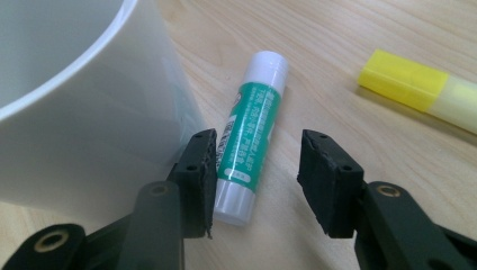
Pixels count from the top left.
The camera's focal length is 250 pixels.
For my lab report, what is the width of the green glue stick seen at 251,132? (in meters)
The green glue stick seen at 251,132: about 0.024 m.

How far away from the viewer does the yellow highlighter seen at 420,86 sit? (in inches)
It's roughly 5.2 in from the lens.

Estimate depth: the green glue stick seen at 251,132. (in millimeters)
The green glue stick seen at 251,132 sits about 121 mm away.

